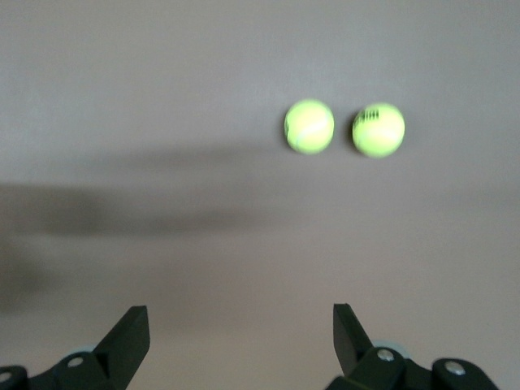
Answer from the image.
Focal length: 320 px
Euclidean distance to the tennis ball at (309,119) from fingertips: 294mm
